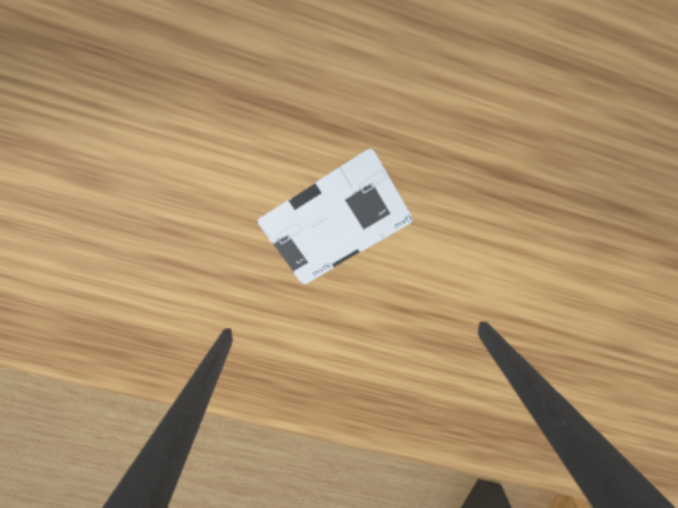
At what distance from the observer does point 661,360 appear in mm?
274

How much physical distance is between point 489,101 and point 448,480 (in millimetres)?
1629

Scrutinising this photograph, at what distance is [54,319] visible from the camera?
26.1 cm

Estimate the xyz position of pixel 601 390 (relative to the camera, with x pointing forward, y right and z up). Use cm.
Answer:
(28.4, 20.3, -10.6)

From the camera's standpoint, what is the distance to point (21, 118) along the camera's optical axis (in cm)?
21.4

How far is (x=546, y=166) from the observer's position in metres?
0.224

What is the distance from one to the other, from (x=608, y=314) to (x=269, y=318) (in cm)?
24.1

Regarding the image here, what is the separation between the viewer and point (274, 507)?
1.508m

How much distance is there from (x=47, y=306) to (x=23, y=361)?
0.056 metres

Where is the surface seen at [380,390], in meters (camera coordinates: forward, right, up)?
(0.283, 0.032, -0.106)

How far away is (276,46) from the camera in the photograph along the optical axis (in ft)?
0.662

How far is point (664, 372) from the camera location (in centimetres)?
27.8

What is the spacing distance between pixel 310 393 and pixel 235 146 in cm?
18.9

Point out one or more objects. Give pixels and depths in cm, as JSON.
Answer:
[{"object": "card", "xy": [337, 217], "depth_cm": 23.5}]

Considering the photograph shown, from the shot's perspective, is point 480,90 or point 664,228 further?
point 664,228

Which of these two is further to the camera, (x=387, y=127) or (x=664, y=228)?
(x=664, y=228)

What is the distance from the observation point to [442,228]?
238 mm

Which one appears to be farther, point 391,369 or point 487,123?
point 391,369
